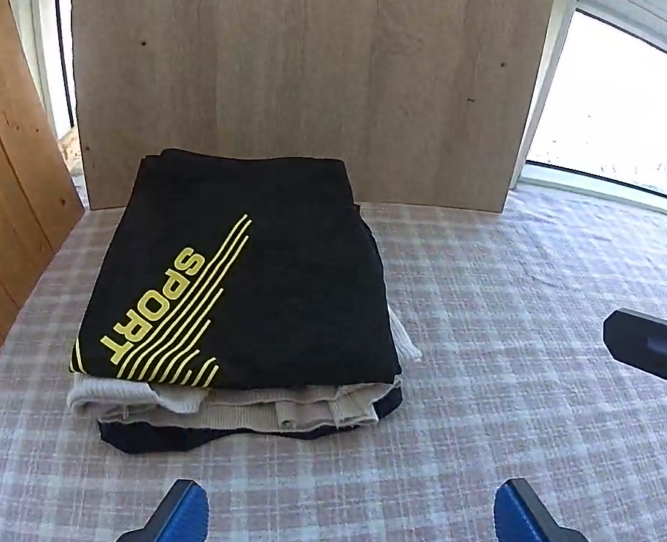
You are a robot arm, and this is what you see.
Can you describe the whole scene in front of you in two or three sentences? A stack of folded clothes sits on a pale checked cloth, with a black item printed with yellow lettering and stripes on top and cream and dark fabrics beneath. A pale wooden board stands behind the stack, with bright window glass to the right and more wood on the left. Parts of my gripper show at the bottom edge, and a dark object pokes in from the right.
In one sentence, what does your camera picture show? It shows a pile of neatly folded clothes on a checked cloth in front of an upright wooden board.
does the checked tablecloth at [432, 452] sit further than 20 inches away from the lens
Reply YES or NO. NO
Distance of the pale wooden board at [315, 30] from the lens? Round it. ~18 inches
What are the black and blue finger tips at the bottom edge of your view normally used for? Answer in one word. Gripping
